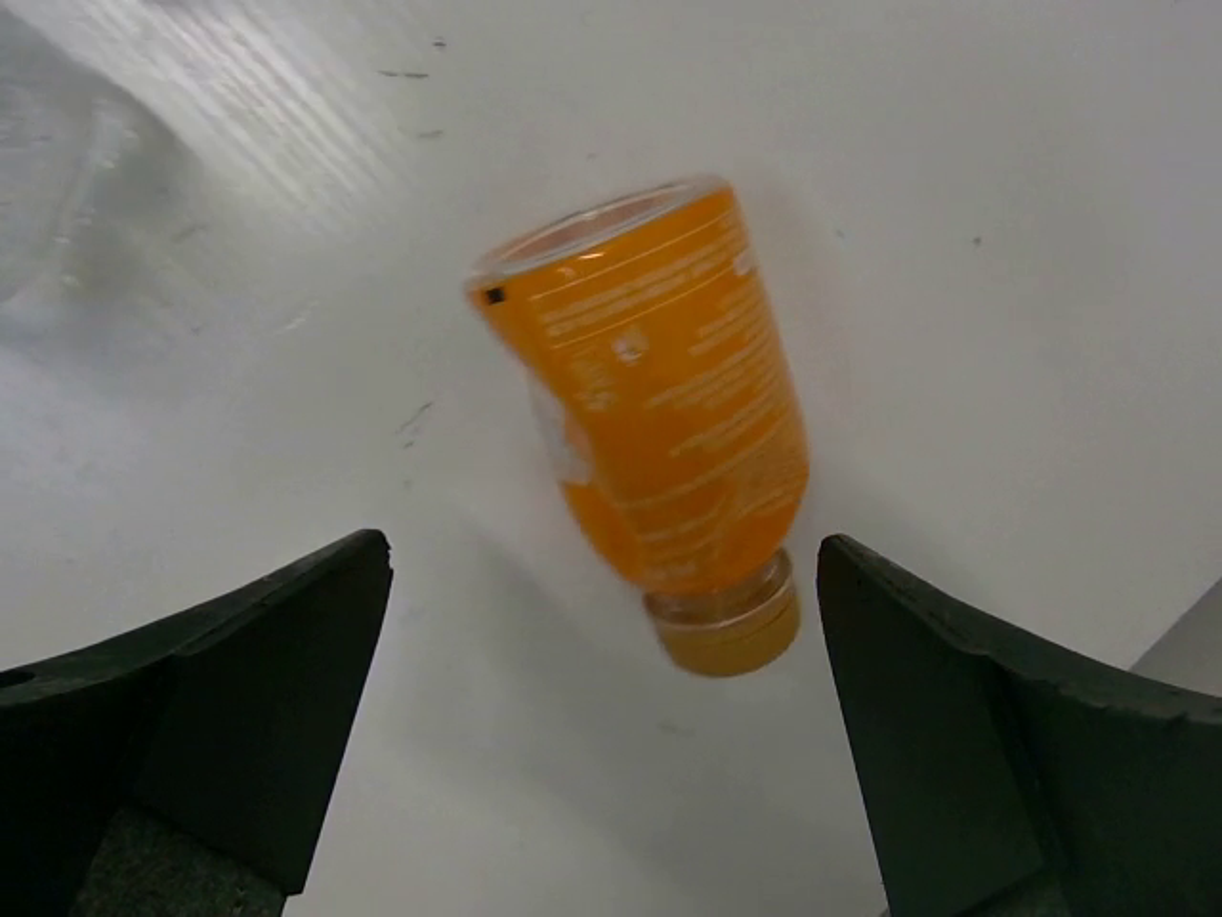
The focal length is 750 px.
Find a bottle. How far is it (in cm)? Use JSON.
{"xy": [631, 306], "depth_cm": 14.1}
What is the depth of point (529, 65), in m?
0.187
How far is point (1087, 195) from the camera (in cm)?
22.0
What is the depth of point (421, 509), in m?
0.204
